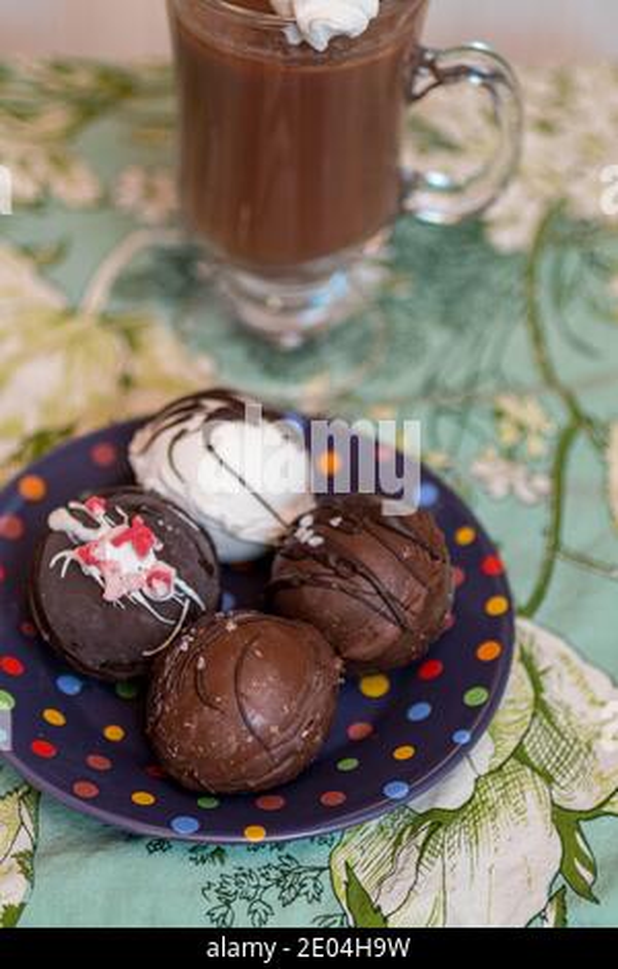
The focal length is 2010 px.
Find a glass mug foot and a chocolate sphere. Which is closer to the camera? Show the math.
Glass mug foot: pixel (301, 297), depth ≈ 70.2 cm
Chocolate sphere: pixel (242, 704), depth ≈ 54.8 cm
Comparison: 54.8 < 70.2
Closer to the camera: chocolate sphere
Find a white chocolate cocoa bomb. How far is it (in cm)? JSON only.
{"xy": [227, 471], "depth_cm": 60.4}
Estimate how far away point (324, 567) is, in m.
0.577
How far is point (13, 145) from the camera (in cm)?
74.3
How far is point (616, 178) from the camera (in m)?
0.751
